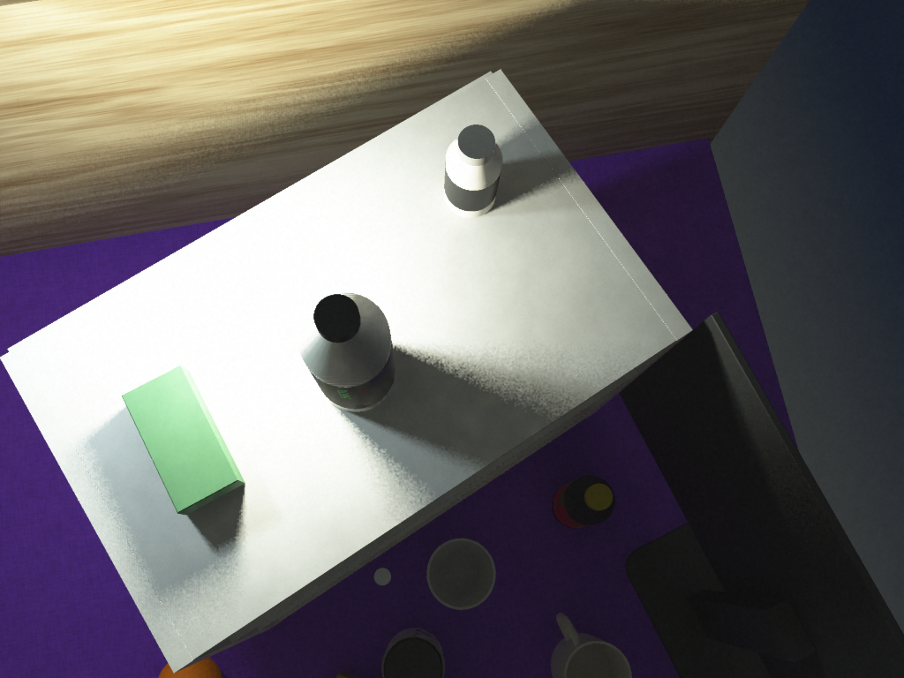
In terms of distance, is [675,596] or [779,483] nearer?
[779,483]

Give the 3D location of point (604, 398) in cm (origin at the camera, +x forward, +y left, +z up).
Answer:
(103.9, -18.1, -7.1)

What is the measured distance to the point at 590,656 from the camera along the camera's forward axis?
111.5 cm

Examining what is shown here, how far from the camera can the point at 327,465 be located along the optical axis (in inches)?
28.66

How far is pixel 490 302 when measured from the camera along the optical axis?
76.7cm

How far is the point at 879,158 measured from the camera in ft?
6.655

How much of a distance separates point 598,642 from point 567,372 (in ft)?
1.399

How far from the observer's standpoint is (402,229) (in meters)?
0.781

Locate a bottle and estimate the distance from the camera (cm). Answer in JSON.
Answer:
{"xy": [348, 350], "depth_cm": 59.3}

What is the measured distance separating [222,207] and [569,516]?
627mm

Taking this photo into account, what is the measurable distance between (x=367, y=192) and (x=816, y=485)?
1.507ft

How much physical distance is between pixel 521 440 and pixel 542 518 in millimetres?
453

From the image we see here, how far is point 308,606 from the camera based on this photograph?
1.123m

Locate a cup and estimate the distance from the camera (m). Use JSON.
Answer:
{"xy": [461, 574], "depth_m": 1.135}

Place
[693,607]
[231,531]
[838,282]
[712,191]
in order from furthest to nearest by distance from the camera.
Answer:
1. [838,282]
2. [712,191]
3. [693,607]
4. [231,531]

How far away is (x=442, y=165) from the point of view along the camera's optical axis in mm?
797

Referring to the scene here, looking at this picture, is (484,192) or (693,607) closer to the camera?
(484,192)

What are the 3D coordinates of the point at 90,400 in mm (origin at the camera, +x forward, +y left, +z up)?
(735, 304, -52)

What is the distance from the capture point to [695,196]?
4.199 feet
